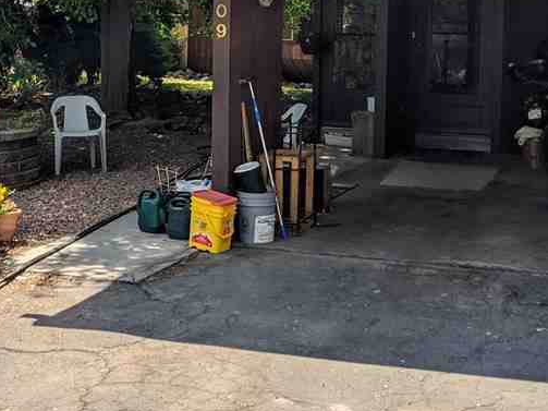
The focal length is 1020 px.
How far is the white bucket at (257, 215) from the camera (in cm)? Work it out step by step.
Opposite edges: (257, 192), (257, 245)
Actual span ≈ 38.0 cm
Span in pixels = 245 − 192 = 53 px
Depth = focal length × actual span / span in pixels = 1020 × 38.0 / 53 = 731.3 cm
